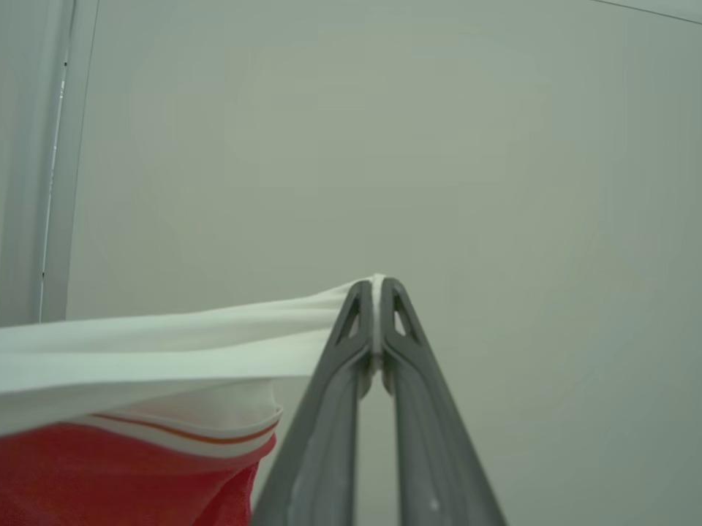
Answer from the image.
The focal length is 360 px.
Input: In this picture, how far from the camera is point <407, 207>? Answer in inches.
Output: 19.5 inches
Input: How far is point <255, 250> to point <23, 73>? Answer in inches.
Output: 14.7 inches
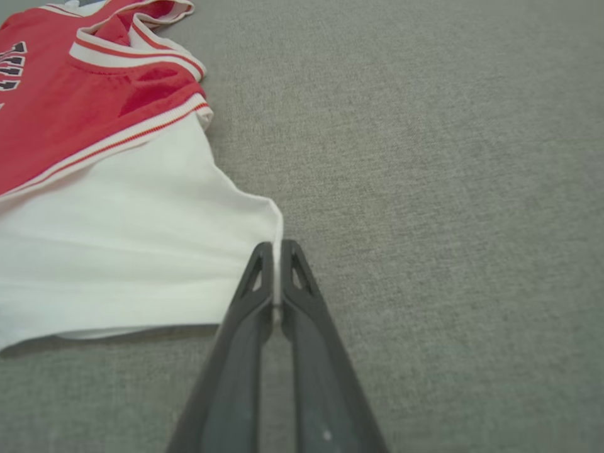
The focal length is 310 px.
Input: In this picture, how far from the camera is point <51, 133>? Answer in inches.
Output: 5.9 inches
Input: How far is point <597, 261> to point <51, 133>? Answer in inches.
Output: 9.6 inches
